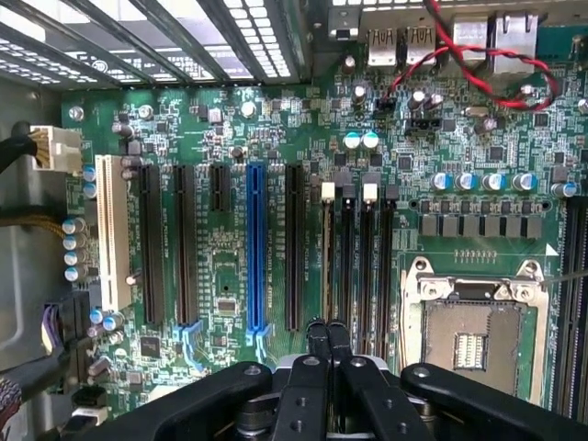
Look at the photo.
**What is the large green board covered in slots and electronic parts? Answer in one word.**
Motherboard

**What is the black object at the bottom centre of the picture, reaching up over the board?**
It is a robot gripper with its fingers close together.

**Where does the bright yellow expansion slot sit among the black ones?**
There is no bright yellow slot among the black ones; the brightly coloured one is blue.

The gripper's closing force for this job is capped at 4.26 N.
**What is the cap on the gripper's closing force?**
The closing force is capped at 4.26 N.

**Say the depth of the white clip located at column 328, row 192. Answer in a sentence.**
The camera sees the white clip located at column 328, row 192 at a depth of 0.177 m.

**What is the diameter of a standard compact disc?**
A standard compact disc is 12 centimetres in diameter.

